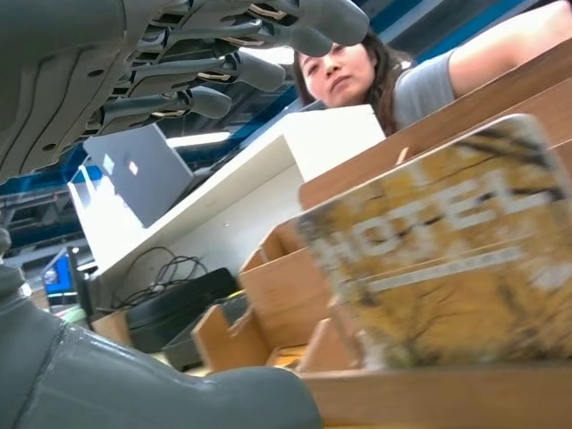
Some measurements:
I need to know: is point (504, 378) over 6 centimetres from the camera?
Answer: Yes.
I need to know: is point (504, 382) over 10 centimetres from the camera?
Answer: No.
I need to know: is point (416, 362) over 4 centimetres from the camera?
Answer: Yes.
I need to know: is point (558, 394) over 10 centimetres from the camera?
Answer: No.
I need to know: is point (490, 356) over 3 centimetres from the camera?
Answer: Yes.
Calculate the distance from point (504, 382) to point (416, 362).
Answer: Approximately 1.9 centimetres.
